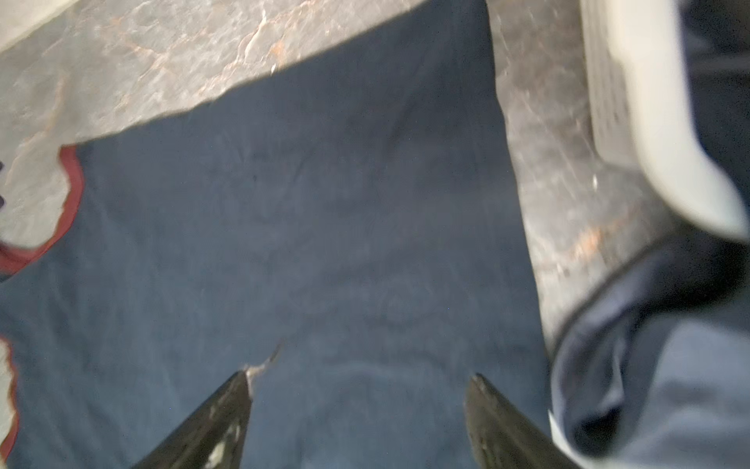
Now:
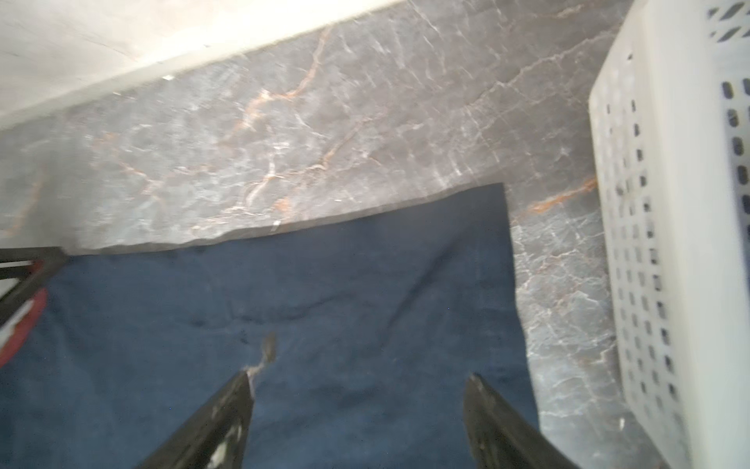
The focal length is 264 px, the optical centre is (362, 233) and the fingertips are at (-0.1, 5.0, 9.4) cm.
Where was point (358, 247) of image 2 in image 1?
[348, 71]
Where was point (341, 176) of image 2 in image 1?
[328, 8]
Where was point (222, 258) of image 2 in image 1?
[227, 108]
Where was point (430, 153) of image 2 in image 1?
out of view
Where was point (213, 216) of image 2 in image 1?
[216, 74]
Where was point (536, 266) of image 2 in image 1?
[515, 52]
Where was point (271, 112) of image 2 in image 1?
out of view
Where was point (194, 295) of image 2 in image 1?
[208, 149]
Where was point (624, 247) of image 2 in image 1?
out of view
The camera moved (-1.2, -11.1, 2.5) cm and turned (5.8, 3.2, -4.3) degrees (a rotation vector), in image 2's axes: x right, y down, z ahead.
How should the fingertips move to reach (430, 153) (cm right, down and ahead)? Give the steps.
Same point in image 1: out of view, so can't triangulate
Depth ~ 19.3 cm
Right of the camera ~ 5.0 cm
Down from the camera ~ -5.5 cm
From the fingertips = (right, down, depth) - fingertips = (5.0, -5.5, 19.3) - (-0.1, 5.0, 9.4) = (5.1, -10.5, 9.9) cm
Between the fingers? no
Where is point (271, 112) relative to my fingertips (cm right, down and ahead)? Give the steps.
Same point in image 1: out of view, so can't triangulate
Depth ~ 22.2 cm
Right of the camera ~ -7.7 cm
Down from the camera ~ -9.6 cm
From the fingertips = (right, down, depth) - fingertips = (-7.7, -9.6, 22.2) - (-0.1, 5.0, 9.4) = (-7.6, -14.6, 12.8) cm
Between the fingers? no
